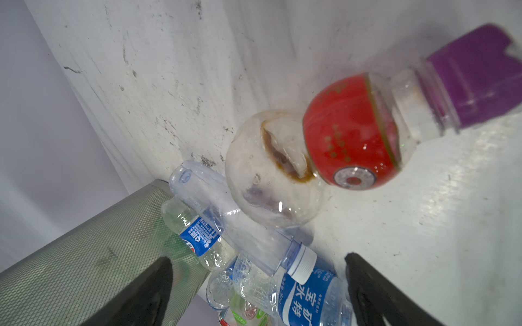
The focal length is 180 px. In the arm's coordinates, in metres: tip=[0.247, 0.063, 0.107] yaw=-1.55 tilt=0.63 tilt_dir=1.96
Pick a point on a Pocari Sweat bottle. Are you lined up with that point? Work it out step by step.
Pocari Sweat bottle: pixel (314, 303)
Going straight down, the gripper lands at: (317, 160)
Error right in the picture ≈ 0.040 m
Error up in the picture ≈ -0.113 m
Picture right, in the arm's axes = (cos(yaw), sin(yaw)) = (cos(-1.55), sin(-1.55)) = (0.021, -1.000)
Picture up, in the arm's axes = (-sin(yaw), cos(yaw)) = (1.000, 0.021)
Move = error right × picture right + error up × picture up = 0.040 × (0.021, -1.000) + (-0.113) × (1.000, 0.021) = (-0.112, -0.042) m
New position = tip + move = (0.247, 0.063) + (-0.112, -0.042) = (0.135, 0.021) m
Distance to move = √((-0.112)² + (-0.042)²) = 0.120 m
Lined up (within 0.02 m)? 0.120 ≥ 0.02, so no
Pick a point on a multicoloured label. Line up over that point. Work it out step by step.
Multicoloured label: pixel (200, 237)
Going straight down, the gripper lands at: (317, 160)
Error right in the picture ≈ -0.119 m
Error up in the picture ≈ -0.148 m
Picture right, in the arm's axes = (cos(yaw), sin(yaw)) = (cos(-1.55), sin(-1.55)) = (0.021, -1.000)
Picture up, in the arm's axes = (-sin(yaw), cos(yaw)) = (1.000, 0.021)
Move = error right × picture right + error up × picture up = -0.119 × (0.021, -1.000) + (-0.148) × (1.000, 0.021) = (-0.150, 0.116) m
New position = tip + move = (0.247, 0.063) + (-0.150, 0.116) = (0.097, 0.179) m
Distance to move = √((-0.150)² + 0.116²) = 0.190 m
Lined up to begin with (within 0.02 m)? 0.190 ≥ 0.02, so no
